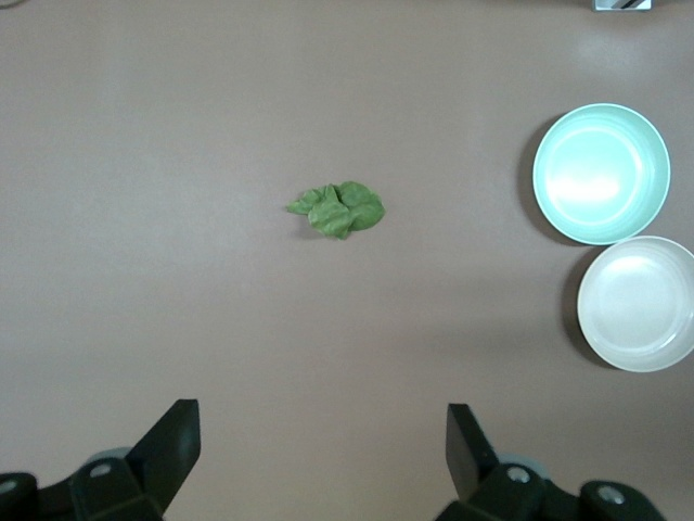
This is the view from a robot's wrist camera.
Question: up/down in my cam frame to face the lettuce at (x=338, y=211)
Answer: up

Question: How far must I push the gripper forward so the fingertips line up with the lettuce at (x=338, y=211)? (Unit: mm) Number only.
Answer: 417

